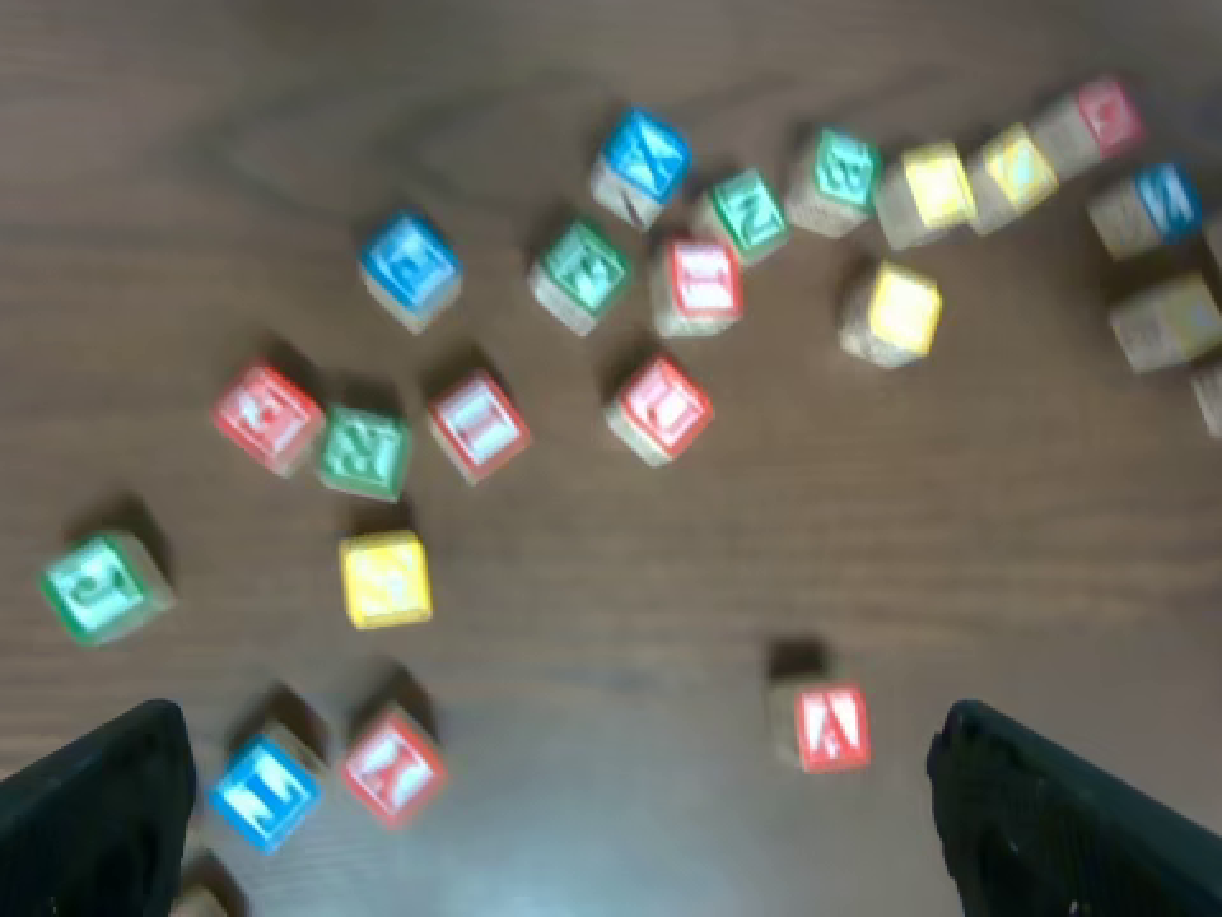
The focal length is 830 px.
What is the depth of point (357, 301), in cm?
36.0
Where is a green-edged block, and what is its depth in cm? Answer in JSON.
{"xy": [365, 436], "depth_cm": 32.4}
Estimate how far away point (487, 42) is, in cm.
38.4
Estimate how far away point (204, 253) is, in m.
0.351
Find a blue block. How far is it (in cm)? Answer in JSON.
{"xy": [271, 793], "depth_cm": 30.4}
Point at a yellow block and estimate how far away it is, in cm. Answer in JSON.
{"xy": [383, 559], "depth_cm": 32.0}
